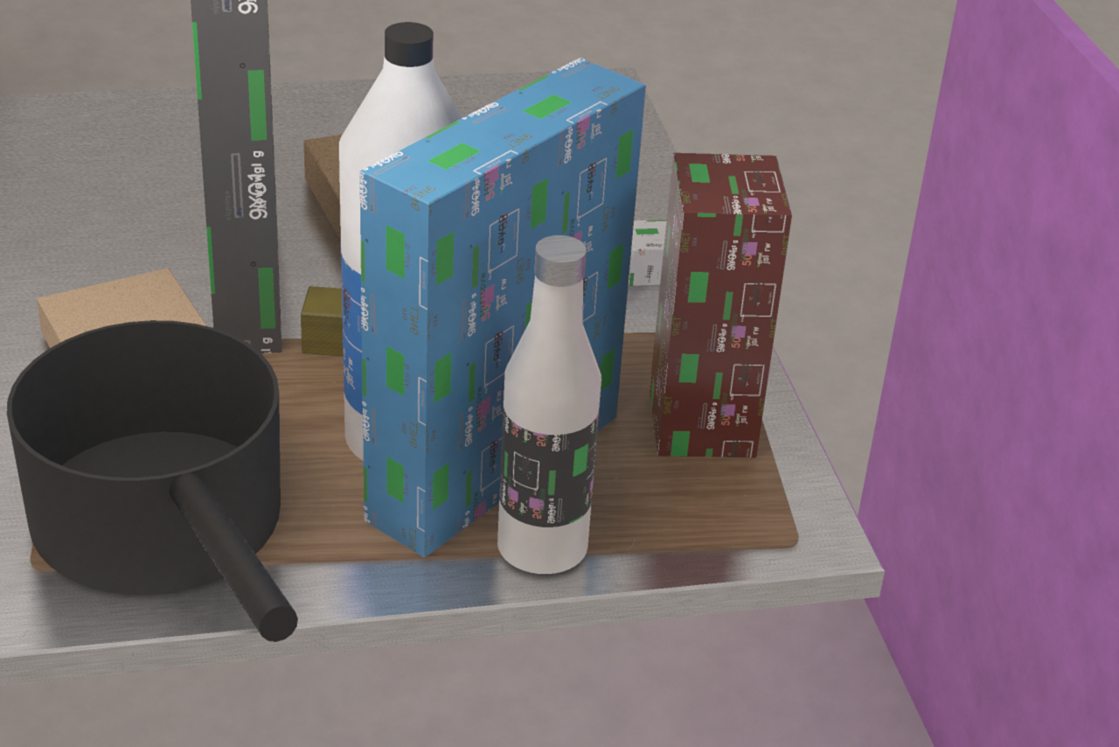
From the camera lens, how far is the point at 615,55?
3.389 meters

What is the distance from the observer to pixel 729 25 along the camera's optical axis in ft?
11.533

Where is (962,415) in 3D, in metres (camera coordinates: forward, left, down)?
(1.909, -0.415, 0.043)

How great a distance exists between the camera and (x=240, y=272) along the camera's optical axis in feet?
4.406

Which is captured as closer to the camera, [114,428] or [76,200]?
[114,428]

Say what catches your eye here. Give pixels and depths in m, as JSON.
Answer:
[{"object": "cube", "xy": [322, 322], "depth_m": 1.372}, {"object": "bottle", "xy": [550, 421], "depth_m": 1.134}]

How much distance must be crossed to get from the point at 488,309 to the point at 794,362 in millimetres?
1532

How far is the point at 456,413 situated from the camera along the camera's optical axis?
1171 mm

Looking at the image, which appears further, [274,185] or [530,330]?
[274,185]

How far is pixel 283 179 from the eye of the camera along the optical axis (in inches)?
62.99

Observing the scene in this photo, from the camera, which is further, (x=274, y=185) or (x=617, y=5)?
(x=617, y=5)

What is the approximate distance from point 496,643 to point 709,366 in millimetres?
953

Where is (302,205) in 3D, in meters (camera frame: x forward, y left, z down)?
(1.567, 0.217, -0.141)

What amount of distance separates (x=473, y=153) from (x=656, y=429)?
304mm

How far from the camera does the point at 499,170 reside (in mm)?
1097

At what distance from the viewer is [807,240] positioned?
2903 millimetres

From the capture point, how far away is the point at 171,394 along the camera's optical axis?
50.49 inches

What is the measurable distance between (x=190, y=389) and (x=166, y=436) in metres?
0.042
